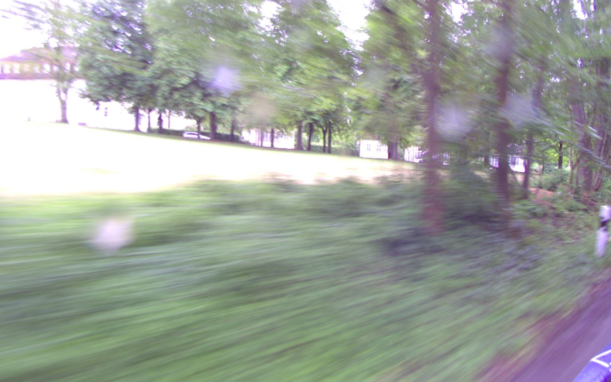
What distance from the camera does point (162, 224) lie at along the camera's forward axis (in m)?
4.31

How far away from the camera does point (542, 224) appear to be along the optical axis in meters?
8.93

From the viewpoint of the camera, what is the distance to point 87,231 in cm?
343

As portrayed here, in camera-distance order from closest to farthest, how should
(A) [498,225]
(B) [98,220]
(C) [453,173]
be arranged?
(B) [98,220]
(C) [453,173]
(A) [498,225]

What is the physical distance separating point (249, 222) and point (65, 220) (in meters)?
2.15

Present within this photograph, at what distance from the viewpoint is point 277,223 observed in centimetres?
519

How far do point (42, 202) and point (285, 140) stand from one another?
208 ft

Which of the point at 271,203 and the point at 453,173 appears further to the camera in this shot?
the point at 453,173

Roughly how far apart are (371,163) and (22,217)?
68.6 feet

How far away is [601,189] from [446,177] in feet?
55.2

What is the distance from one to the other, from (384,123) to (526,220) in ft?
17.6

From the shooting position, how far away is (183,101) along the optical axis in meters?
33.7

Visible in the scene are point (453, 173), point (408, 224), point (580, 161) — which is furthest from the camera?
point (580, 161)

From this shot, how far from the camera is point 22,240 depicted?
3.36 metres

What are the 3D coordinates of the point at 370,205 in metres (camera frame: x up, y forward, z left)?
(-0.25, 6.98, -1.21)

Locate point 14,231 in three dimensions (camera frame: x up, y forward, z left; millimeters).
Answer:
(-360, 3461, 2693)

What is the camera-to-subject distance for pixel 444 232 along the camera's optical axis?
21.9 ft

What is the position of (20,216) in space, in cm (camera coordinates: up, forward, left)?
(-28, 422, 322)

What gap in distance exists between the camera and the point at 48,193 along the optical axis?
6245mm

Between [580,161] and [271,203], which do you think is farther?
[580,161]

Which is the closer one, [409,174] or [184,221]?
[184,221]

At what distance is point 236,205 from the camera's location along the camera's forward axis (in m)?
5.60

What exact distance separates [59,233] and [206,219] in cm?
170
